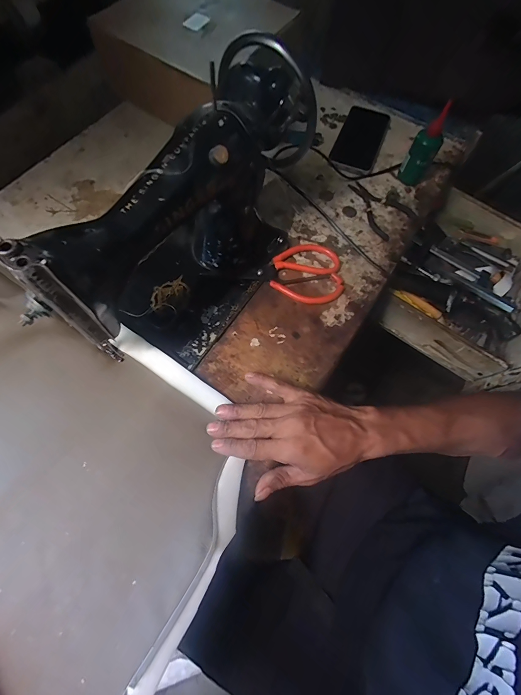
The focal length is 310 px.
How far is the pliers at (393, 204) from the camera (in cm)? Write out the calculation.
Opposite edges: (348, 184), (389, 241)
True size parallel to the image plane ≈ 11.6 cm
Size in pixels = √((389 − 348)² + (241 − 184)²) = 70 px
Distance from the camera = focal length × true size / size in pixels = 310 × 11.6 / 70 = 51.4 cm
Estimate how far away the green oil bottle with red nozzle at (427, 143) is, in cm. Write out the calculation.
Opposite edges: (451, 99), (405, 184)
True size parallel to the image plane ≈ 15.3 cm
Size in pixels = √((451 − 405)² + (184 − 99)²) = 97 px
Distance from the camera = focal length × true size / size in pixels = 310 × 15.3 / 97 = 48.9 cm
